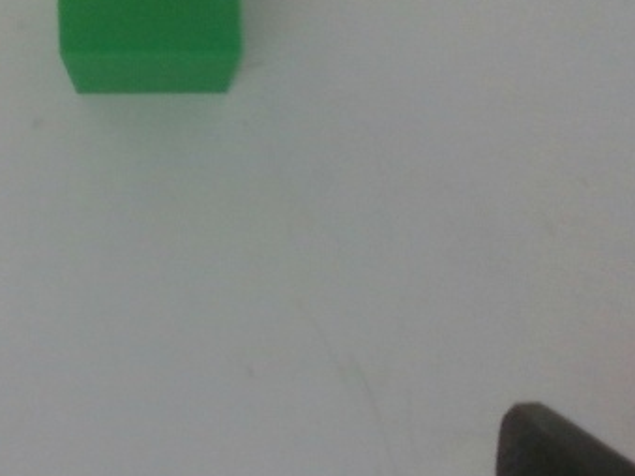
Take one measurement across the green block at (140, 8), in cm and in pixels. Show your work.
Actual size ≈ 4.9 cm
Endpoints: (61, 10), (239, 7)
Apparent size = √((239 − 61)² + (10 − 7)²) = 178 px
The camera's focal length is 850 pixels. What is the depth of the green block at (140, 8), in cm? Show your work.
Distance = focal length × actual size / apparent size = 850 × 4.9 / 178 = 23.4 cm
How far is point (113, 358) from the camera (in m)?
0.285
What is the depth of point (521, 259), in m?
0.293
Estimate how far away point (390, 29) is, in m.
0.294
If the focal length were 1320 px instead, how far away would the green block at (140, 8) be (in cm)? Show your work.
Distance = focal length × actual size / apparent size = 1320 × 4.9 / 178 = 36.3 cm
